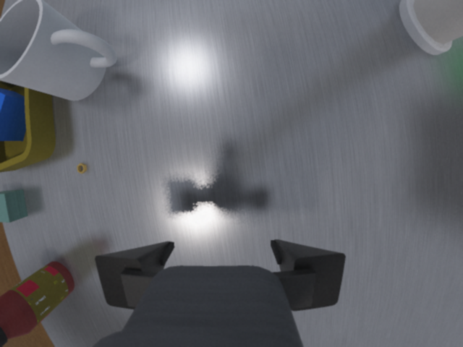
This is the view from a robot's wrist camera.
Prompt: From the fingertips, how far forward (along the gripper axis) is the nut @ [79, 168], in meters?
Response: Approx. 0.051 m

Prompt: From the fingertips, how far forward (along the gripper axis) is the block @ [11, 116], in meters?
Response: Approx. 0.019 m

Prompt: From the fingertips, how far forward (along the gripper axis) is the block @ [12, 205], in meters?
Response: Approx. 0.027 m

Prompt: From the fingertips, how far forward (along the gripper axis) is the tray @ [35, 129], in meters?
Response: Approx. 0.020 m

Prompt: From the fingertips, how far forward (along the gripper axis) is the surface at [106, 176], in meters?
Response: Approx. 0.053 m

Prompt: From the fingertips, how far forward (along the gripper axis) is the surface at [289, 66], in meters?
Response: Approx. 0.058 m

